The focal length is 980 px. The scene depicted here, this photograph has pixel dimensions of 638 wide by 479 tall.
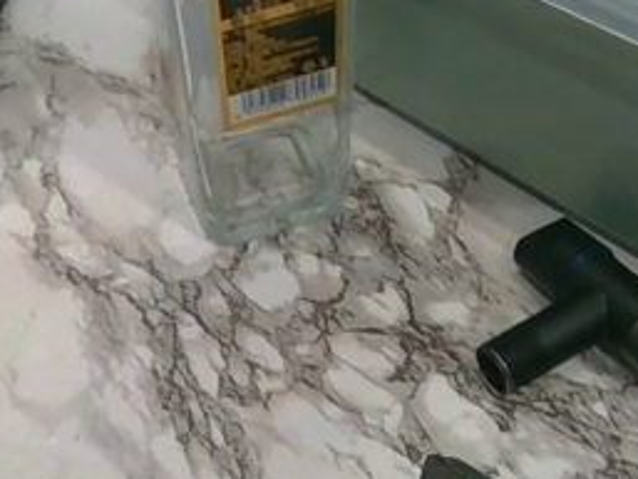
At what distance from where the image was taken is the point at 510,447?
338 millimetres

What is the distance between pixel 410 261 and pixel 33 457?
0.164 meters

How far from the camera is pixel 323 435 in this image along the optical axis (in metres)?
0.341

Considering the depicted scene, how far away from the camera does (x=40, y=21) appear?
507 millimetres

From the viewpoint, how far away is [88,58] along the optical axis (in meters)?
0.485

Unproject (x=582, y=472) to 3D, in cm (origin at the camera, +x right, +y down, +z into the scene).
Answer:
(8.6, 7.8, 33.2)

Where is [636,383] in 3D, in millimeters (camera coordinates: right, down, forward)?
(110, 51, 356)

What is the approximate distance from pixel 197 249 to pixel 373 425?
10.8 cm

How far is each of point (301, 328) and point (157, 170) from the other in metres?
0.109

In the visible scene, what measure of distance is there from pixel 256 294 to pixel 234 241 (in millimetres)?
27

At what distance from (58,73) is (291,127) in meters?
0.169

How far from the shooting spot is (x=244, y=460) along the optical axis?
33.4cm

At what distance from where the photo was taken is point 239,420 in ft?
1.133

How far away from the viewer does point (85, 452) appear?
33.5 centimetres

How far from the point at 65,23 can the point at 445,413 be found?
29.3cm

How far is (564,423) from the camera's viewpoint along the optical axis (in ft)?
1.133

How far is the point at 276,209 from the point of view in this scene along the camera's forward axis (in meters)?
0.394

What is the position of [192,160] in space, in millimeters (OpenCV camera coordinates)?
(-49, -30, 377)
